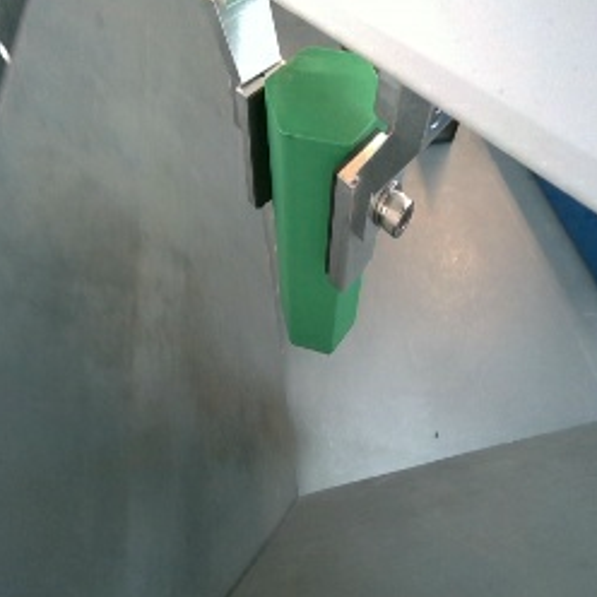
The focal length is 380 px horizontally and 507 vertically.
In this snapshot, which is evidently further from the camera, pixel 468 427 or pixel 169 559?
pixel 468 427

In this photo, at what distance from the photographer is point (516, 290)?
13.32 inches

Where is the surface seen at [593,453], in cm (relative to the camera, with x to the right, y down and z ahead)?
(19.3, 7.6, 24.9)

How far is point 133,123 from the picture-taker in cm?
26.3

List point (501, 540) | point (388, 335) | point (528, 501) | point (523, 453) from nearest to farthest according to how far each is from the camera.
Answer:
point (501, 540) → point (528, 501) → point (523, 453) → point (388, 335)

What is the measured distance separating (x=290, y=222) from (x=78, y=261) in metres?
0.125

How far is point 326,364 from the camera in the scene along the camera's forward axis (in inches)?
11.83

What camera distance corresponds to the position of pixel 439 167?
1.323ft

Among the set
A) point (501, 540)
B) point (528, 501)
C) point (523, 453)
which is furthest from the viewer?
point (523, 453)

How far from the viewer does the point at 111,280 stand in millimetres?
202

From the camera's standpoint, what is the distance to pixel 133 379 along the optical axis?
0.190 meters

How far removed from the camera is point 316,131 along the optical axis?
0.374 feet

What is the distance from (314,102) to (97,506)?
0.489 ft

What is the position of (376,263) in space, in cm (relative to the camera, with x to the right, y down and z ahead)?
(7.1, -2.4, 34.5)

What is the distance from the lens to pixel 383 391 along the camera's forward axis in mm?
293

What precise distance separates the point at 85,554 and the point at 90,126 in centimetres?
18.6

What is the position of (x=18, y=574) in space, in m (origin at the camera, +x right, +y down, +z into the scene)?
(-0.099, 0.073, 0.129)

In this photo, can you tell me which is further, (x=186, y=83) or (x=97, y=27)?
(x=186, y=83)

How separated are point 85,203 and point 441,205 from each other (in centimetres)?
31.6

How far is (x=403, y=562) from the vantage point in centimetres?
18.9

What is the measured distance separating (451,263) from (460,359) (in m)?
0.075

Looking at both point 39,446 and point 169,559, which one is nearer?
point 39,446
